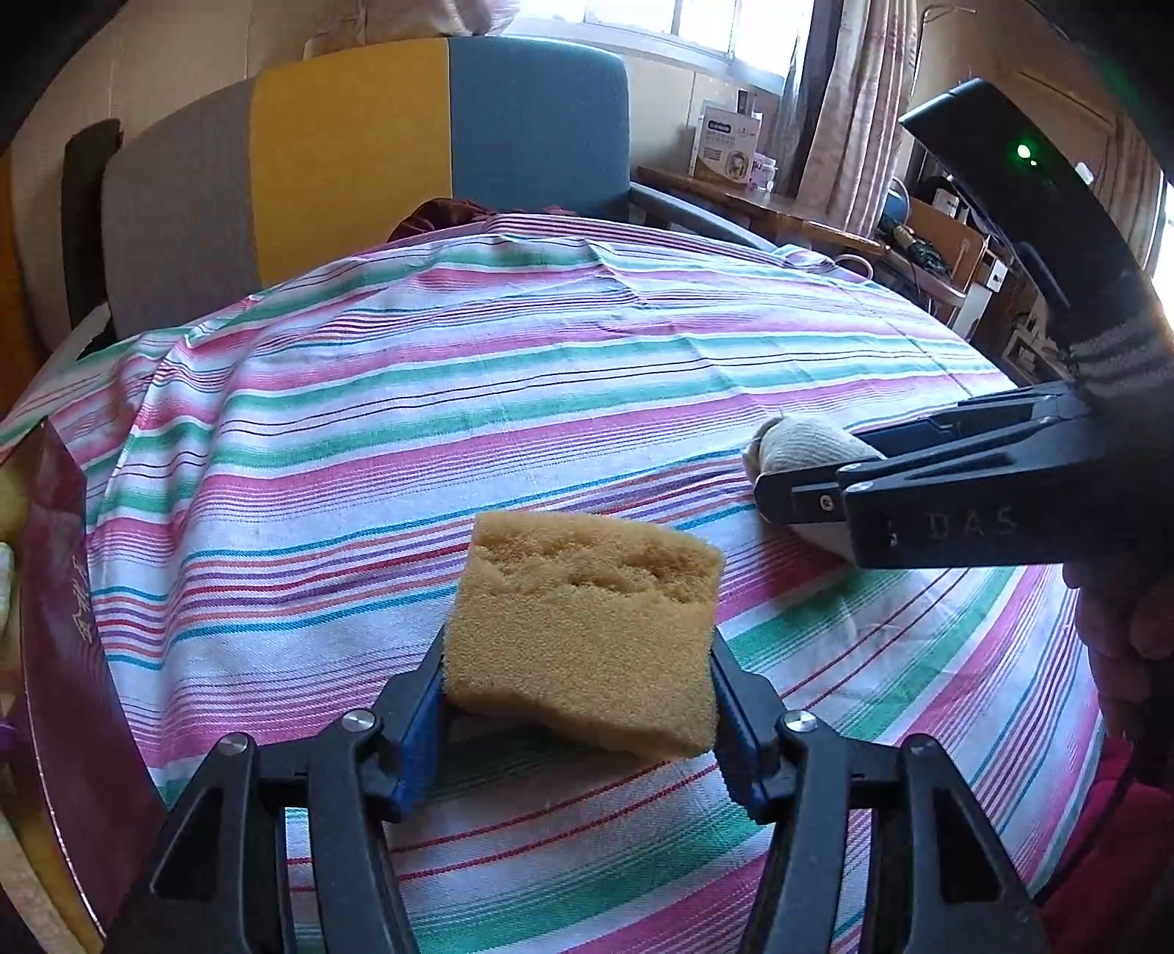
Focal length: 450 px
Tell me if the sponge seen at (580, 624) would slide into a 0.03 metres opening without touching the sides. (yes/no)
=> No
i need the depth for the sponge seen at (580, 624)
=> 10.3 centimetres
